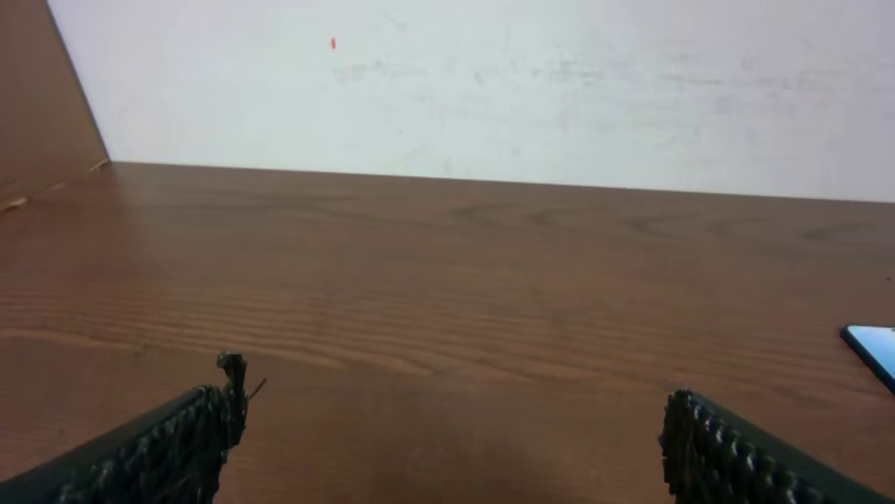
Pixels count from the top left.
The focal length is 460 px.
Operator: From the wrist camera view, is the phone on the gripper's left side? Answer yes or no.
Robot: No
Operator: Question for the scene: gripper goes 0.37 m ahead in its facing direction — is the phone still beyond it? Answer yes or no.
Robot: No
